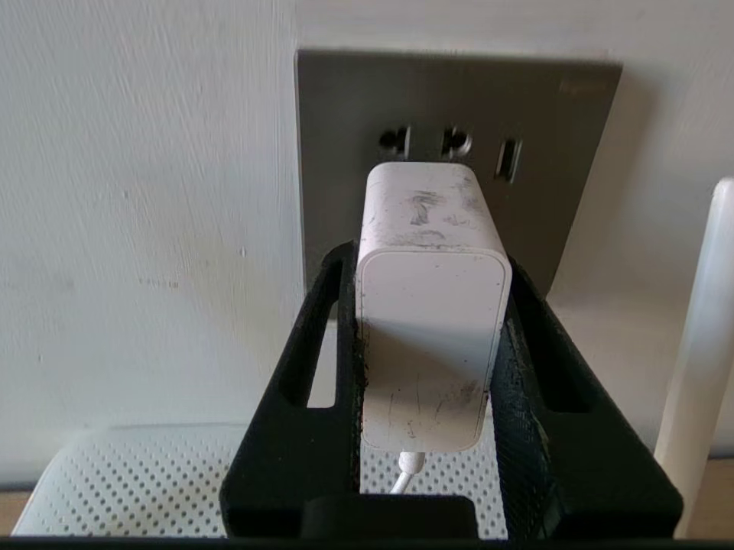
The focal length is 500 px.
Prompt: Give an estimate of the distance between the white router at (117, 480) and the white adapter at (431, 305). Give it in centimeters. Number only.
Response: 17.4

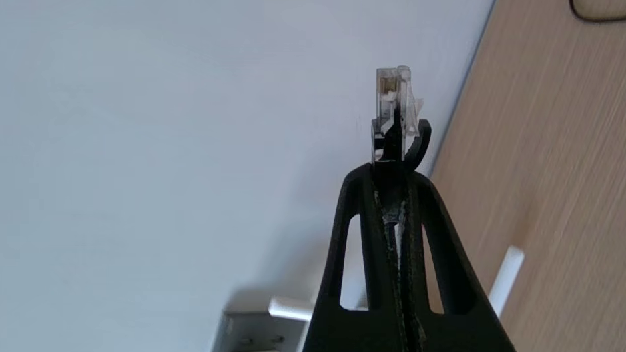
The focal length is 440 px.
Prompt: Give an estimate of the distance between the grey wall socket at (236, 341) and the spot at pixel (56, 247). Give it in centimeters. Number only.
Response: 16.7

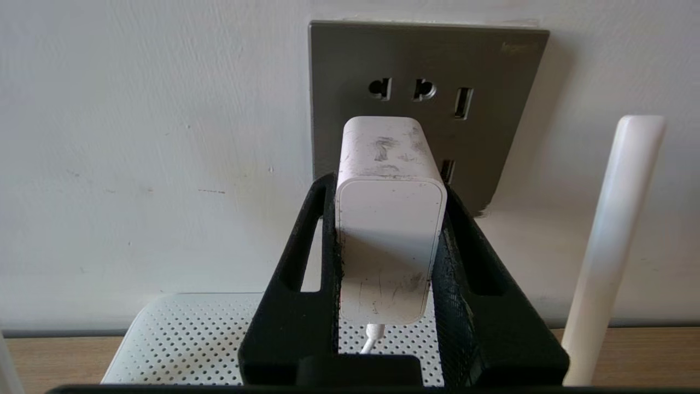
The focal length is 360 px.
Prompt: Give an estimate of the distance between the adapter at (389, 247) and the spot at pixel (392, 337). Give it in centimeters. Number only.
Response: 12.2

